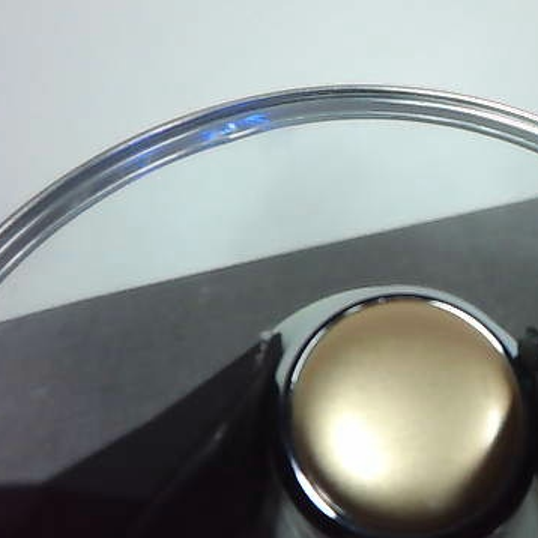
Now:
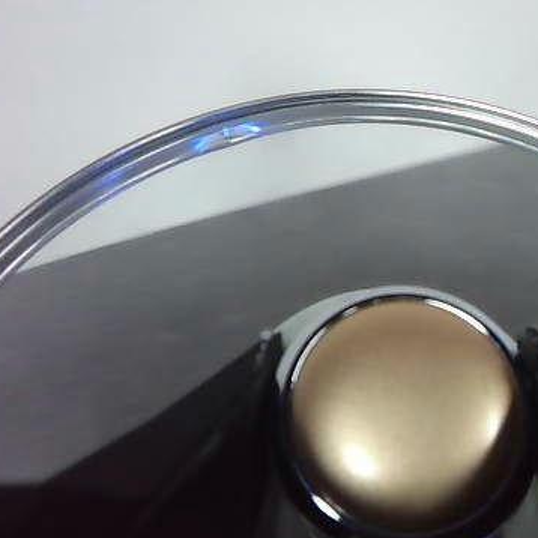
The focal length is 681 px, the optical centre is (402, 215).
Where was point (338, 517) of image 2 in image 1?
moved
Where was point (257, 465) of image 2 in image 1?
on the gripper
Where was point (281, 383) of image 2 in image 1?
on the gripper
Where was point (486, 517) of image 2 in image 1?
on the gripper
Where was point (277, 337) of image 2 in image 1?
on the gripper
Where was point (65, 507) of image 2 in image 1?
on the gripper
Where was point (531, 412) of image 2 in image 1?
on the gripper
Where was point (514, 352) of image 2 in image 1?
on the gripper
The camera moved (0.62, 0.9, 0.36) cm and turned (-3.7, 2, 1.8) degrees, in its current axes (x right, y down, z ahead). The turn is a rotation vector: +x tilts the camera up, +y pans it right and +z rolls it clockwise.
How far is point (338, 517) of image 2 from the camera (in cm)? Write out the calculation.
In image 1: it moved, so can't triangulate
Estimated depth ≈ 9.8 cm
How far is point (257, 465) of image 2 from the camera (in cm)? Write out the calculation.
In image 1: it moves with the camera, so can't triangulate
Estimated depth ≈ 10.7 cm
